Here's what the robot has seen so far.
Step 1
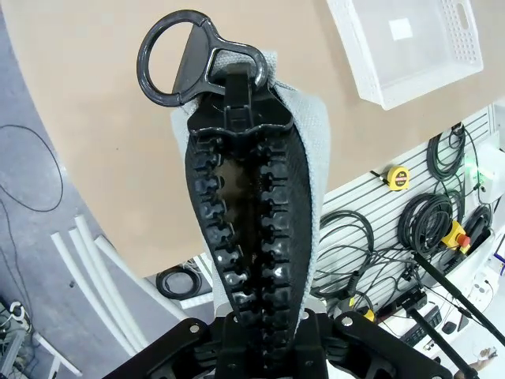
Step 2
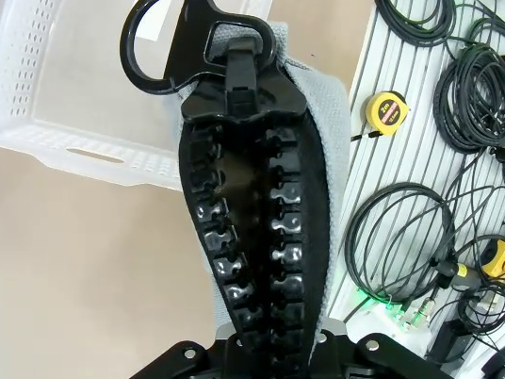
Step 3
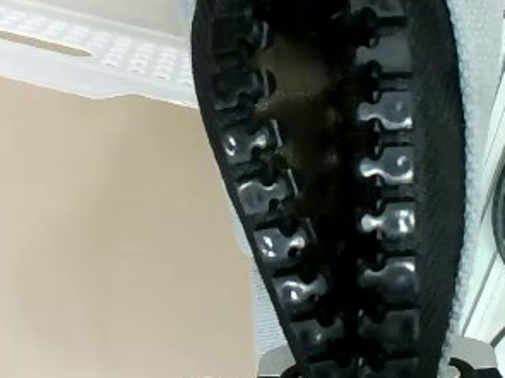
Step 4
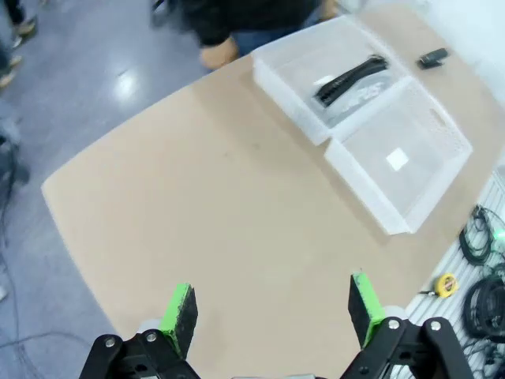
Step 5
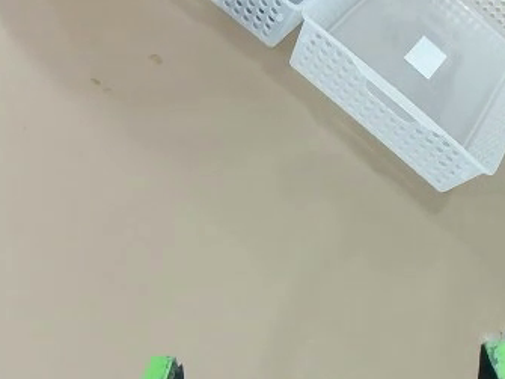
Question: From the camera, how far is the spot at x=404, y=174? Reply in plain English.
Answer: 19.4 inches, roughly.

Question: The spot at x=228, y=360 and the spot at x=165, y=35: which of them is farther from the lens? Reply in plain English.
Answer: My answer is the spot at x=165, y=35.

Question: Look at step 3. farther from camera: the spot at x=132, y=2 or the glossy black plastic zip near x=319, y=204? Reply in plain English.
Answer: It's the spot at x=132, y=2.

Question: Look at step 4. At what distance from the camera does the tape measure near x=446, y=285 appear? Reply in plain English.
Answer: 22.3 inches or so.

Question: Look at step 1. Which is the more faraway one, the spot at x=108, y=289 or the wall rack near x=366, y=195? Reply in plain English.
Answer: I'd go with the spot at x=108, y=289.

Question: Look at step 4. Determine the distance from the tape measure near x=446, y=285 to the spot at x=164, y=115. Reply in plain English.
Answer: I get 29.7 inches.

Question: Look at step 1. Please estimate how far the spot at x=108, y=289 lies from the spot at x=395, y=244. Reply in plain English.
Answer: It comes to 57.3 inches.

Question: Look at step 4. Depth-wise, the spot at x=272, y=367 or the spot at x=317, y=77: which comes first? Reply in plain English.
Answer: The spot at x=272, y=367, it seems.

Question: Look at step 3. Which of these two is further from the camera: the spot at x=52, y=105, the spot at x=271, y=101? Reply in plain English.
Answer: The farther one is the spot at x=52, y=105.

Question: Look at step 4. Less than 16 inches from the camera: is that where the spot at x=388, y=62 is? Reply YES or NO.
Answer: NO

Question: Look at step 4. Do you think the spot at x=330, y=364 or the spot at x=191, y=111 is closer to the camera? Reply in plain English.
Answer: It's the spot at x=330, y=364.

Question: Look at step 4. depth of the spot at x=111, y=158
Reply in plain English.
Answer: 18.5 inches or so.

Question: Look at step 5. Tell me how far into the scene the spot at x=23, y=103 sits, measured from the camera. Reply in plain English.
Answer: It's 16.6 inches away.

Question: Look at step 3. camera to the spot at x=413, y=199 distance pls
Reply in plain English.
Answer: It's 3.4 inches away.

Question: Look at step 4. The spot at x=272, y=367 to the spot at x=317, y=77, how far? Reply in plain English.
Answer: About 22.0 inches apart.

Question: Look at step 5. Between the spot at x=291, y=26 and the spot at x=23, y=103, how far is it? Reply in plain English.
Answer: Approximately 9.6 inches.

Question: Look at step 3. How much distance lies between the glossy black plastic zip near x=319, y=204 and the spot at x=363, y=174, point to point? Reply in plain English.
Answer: Roughly 0.4 inches.

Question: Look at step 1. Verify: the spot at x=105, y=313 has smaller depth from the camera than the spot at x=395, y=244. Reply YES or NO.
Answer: NO

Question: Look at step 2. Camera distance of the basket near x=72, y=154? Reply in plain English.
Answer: It's about 9.6 inches away.

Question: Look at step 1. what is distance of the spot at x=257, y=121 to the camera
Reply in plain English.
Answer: It's roughly 3.7 inches from the lens.

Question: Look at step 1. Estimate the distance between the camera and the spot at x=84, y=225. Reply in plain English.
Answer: Looks like 50.0 inches.

